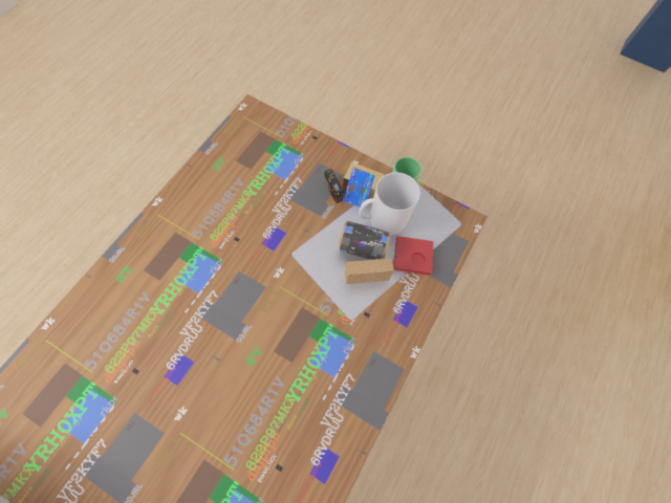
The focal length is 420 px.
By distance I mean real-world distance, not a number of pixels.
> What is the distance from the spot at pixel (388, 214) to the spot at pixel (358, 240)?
about 9.0 centimeters
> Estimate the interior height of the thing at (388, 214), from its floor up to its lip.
about 12.9 centimeters
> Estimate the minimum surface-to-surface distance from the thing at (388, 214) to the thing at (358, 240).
about 1.2 centimeters
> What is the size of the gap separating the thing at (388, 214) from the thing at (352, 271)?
about 8.7 centimeters
